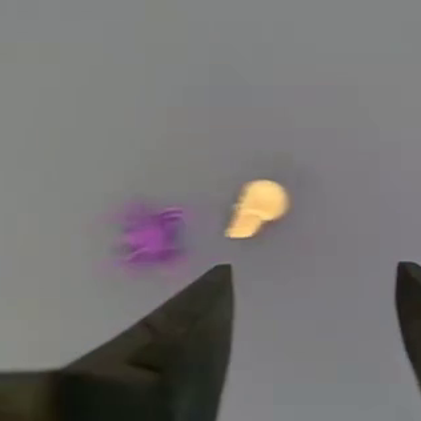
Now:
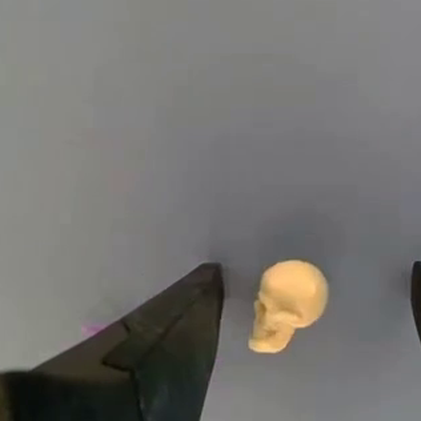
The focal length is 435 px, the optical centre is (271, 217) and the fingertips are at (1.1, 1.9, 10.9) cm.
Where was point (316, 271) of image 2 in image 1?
[281, 188]
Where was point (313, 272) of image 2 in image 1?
[280, 189]
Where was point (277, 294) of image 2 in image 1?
[250, 199]
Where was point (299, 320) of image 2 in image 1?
[266, 214]
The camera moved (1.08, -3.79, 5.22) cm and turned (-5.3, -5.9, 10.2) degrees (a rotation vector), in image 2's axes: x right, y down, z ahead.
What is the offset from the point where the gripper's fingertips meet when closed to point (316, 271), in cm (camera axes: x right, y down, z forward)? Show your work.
Match in image 1: (281, 188)
Lens distortion: small
With the camera's turn undone = (281, 188) rotated by (5.3, 5.9, -10.2) degrees = (317, 142)
Parallax in y = 142 − 271 = -129 px
Pixels from centre = 142 − 217 = -75 px
Depth = (focal length × move down − pixels from centre × move ahead) / parallax = (435 × (-3.79) − (-75) × 5.22) / (-129) = (-1648.65 − (-391.5)) / (-129) = -1257.15 / (-129) = 9.7 cm
Right of the camera = (x − centre x) × depth / focal length = (316 − 271) × 9.7 / 435 = 1.0 cm
Down from the camera = (y − centre y) × depth / focal length = (271 − 217) × 9.7 / 435 = 1.2 cm
Offset = (right, down, depth) − fingertips = (1.0, 1.2, 9.7) − (1.1, 1.9, 10.9) = (-0.1, -0.7, -1.2) cm
Between the fingers? yes
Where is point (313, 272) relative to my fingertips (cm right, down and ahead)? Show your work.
Match in image 1: (280, 189)
Lens distortion: small
With the camera's turn undone = (280, 189) rotated by (5.3, 5.9, -10.2) degrees = (316, 143)
Parallax in y = 143 − 272 = -129 px
Pixels from centre = 143 − 217 = -74 px
Depth = (focal length × move down − pixels from centre × move ahead) / parallax = (435 × (-3.79) − (-74) × 5.22) / (-129) = (-1648.65 − (-386.28)) / (-129) = -1262.37 / (-129) = 9.8 cm
Right of the camera = (x − centre x) × depth / focal length = (313 − 271) × 9.8 / 435 = 0.9 cm
Down from the camera = (y − centre y) × depth / focal length = (272 − 217) × 9.8 / 435 = 1.2 cm
Offset = (right, down, depth) − fingertips = (0.9, 1.2, 9.8) − (1.1, 1.9, 10.9) = (-0.2, -0.7, -1.1) cm
Between the fingers? yes
